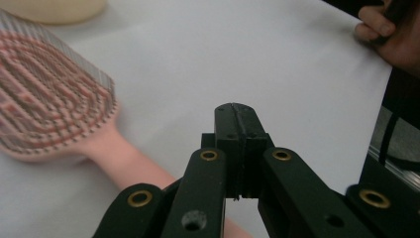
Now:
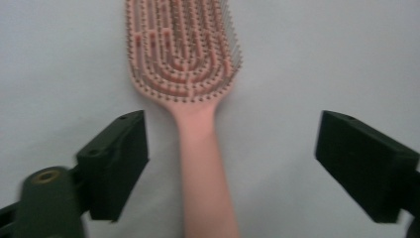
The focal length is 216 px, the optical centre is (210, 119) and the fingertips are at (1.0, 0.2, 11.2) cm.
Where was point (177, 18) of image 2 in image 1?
[28, 80]
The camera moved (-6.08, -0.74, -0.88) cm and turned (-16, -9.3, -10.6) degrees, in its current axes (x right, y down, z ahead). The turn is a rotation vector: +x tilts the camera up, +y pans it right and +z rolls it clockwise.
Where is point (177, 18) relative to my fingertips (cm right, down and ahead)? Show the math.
Same point in image 1: (28, 80)
Lens distortion: small
Corrected for the turn = (28, 80) rotated by (16, 9.3, 10.6) degrees = (81, -9)
Parallax in x = 81 - 177 = -96 px
Pixels from centre = 81 - 210 = -129 px
Depth = (focal length * move right - pixels from centre * move ahead) / parallax = (216 * (-6.08) - (-129) * (-0.88)) / (-96) = (-1313.28 - 113.52) / (-96) = -1426.8 / (-96) = 14.9 cm
Right of the camera = (x - centre x) * depth / focal length = (177 - 210) * 14.9 / 216 = -2.3 cm
Down from the camera = (y - centre y) * depth / focal length = (18 - 119) * 14.9 / 216 = -7.0 cm
From the fingertips = (right, down, depth) - fingertips = (-2.3, -7.0, 14.9) - (1.0, 0.2, 11.2) = (-3.3, -7.2, 3.7) cm
If I closed now, would that point be between the fingertips? no
